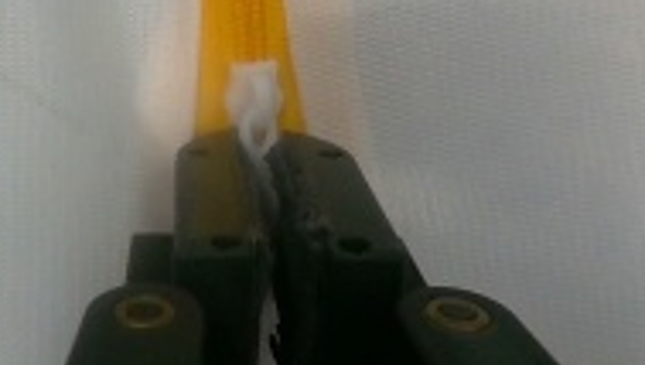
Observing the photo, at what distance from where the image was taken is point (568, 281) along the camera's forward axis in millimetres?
134

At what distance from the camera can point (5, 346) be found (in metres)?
0.098

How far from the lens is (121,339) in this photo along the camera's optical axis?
0.064 m

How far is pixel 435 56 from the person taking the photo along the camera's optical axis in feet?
0.433

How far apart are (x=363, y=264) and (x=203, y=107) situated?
3.7 centimetres

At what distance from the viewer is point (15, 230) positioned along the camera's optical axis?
101mm

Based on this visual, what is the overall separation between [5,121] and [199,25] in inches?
1.47

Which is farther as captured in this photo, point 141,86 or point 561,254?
point 561,254

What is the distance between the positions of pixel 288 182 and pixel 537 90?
0.203 feet

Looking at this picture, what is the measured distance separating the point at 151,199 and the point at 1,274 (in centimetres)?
2.5

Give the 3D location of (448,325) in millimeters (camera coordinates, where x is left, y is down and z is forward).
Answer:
(-11, 13, 70)

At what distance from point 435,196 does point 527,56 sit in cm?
2.9

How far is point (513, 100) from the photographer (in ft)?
0.438

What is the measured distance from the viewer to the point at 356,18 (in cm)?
11.1

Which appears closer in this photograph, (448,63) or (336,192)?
(336,192)

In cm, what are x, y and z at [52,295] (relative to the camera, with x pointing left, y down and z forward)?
(3.8, 1.6, 10.0)

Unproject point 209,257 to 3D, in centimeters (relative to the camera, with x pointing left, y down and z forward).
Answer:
(1.1, 0.7, 7.3)

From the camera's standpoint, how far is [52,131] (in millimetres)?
99

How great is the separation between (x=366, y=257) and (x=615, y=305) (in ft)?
0.245

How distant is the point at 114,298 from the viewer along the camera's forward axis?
0.227 ft

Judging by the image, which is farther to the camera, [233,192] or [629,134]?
[629,134]
